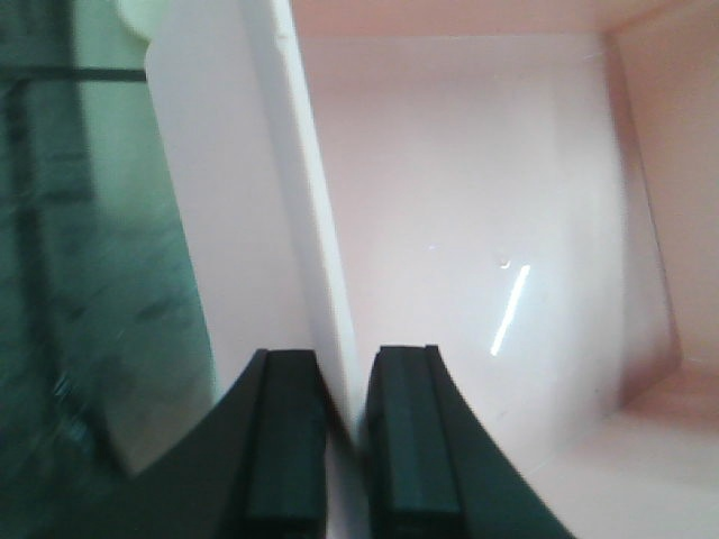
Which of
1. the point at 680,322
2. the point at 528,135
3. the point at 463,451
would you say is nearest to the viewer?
the point at 463,451

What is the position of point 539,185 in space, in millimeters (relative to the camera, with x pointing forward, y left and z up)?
(287, -99, 31)

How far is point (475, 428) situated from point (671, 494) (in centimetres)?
21.2

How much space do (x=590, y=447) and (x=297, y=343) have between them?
0.720ft

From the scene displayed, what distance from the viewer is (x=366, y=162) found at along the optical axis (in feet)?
0.761

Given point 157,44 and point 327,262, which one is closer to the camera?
point 327,262

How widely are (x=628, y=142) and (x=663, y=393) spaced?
0.149 metres

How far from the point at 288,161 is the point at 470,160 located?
167mm

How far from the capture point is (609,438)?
28.6 cm

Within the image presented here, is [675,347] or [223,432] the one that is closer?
[223,432]

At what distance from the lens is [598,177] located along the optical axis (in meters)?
0.316

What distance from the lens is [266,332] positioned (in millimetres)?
142

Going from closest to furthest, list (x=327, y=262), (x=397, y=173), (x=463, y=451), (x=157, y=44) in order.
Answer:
(x=463, y=451) < (x=327, y=262) < (x=157, y=44) < (x=397, y=173)

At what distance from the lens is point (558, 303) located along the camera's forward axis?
0.943 ft

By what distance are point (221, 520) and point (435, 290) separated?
7.58 inches

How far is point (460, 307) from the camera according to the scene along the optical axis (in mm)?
252

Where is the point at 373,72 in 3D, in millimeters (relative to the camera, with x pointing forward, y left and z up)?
(236, -11, 74)

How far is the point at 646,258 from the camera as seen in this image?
0.337m

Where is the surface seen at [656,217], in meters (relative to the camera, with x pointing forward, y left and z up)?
(0.342, -0.190, 0.017)

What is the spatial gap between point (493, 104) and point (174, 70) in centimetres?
16.3

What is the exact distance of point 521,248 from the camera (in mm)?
275

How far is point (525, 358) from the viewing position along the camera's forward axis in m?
0.270

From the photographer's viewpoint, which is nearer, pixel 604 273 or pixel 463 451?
pixel 463 451
